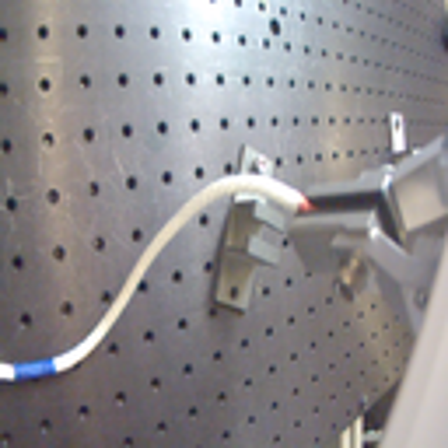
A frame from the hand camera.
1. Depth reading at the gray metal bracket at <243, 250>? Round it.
24 centimeters
